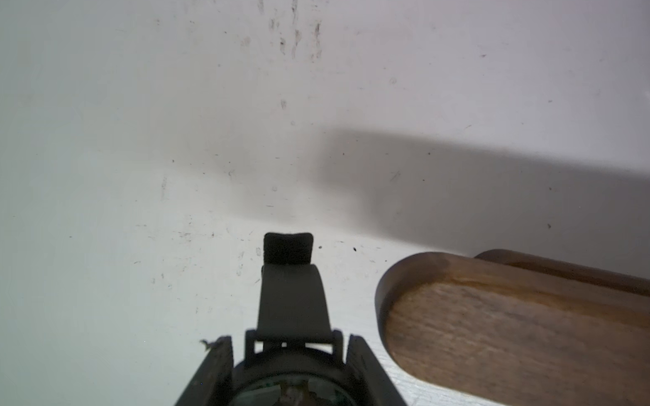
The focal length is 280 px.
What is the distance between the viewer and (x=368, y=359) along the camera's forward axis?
84mm

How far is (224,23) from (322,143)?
4.43 inches

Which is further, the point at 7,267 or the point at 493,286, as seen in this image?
the point at 7,267

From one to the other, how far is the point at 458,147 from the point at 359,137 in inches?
2.49

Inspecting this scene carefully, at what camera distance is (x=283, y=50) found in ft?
0.641

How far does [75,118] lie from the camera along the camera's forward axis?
0.202 m

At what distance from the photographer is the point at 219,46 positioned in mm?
197

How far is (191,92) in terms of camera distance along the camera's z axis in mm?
198

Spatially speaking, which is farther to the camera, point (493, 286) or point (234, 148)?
point (234, 148)

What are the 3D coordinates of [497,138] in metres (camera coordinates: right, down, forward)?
(0.108, -0.039, 0.192)

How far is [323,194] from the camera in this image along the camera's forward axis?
0.198 metres

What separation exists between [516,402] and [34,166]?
34.3 centimetres

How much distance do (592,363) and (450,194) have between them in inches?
3.97

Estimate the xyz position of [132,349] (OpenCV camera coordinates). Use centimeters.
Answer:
(-15.2, 10.8, 20.7)

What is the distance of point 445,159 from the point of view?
194 millimetres

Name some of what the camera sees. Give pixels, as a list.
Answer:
- black round-faced wristwatch [293,404]

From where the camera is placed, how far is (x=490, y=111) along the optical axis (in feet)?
0.628
